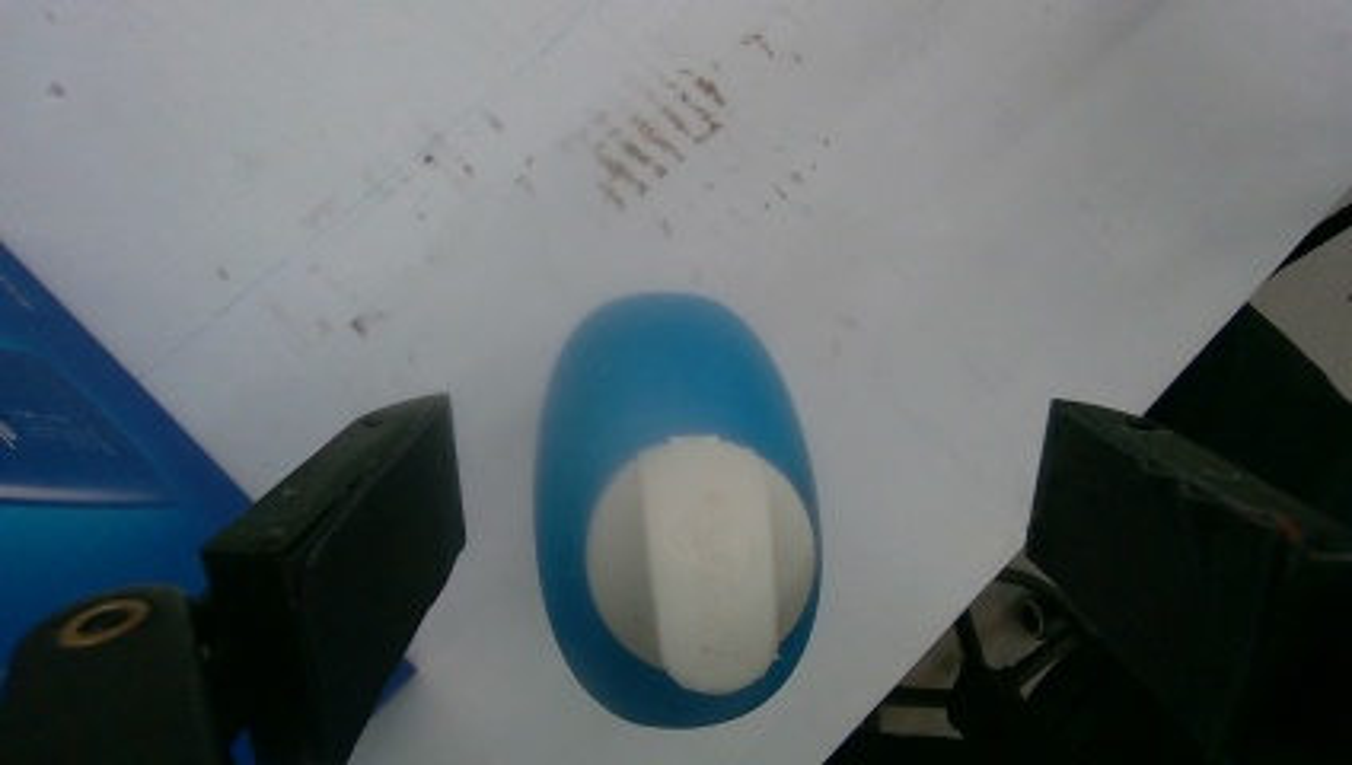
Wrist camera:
Operator: The white cap: how wide, in meters? Return JSON.
Robot: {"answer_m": 0.032}
